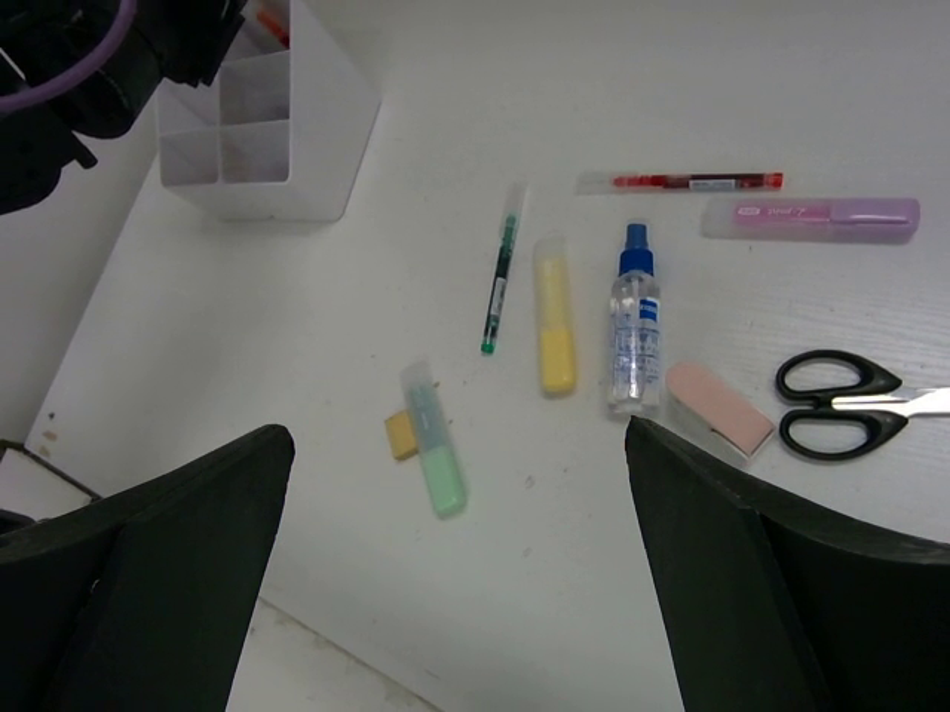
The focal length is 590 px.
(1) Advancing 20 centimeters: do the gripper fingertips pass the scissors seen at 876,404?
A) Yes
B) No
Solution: A
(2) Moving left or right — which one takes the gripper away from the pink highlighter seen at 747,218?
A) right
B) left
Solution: B
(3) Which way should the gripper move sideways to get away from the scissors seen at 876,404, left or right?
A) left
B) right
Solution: A
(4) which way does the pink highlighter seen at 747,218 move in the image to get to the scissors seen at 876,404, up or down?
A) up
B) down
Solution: B
